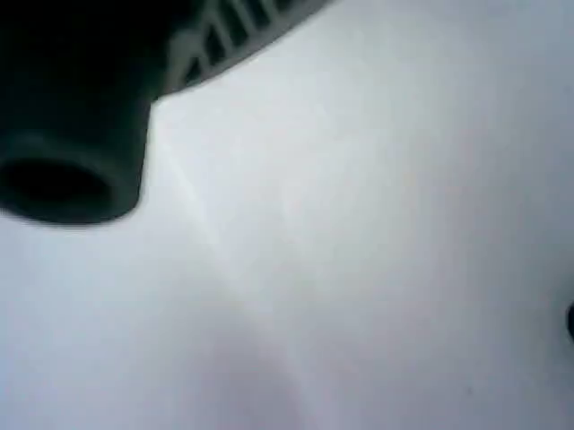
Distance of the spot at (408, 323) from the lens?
Roughly 22.7 centimetres.
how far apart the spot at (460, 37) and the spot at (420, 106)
Roughly 3.3 centimetres.
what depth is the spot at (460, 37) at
Roughly 18.1 centimetres.
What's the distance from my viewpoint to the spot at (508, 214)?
Roughly 20.4 centimetres.
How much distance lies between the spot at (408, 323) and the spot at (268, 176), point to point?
Roughly 11.3 centimetres.
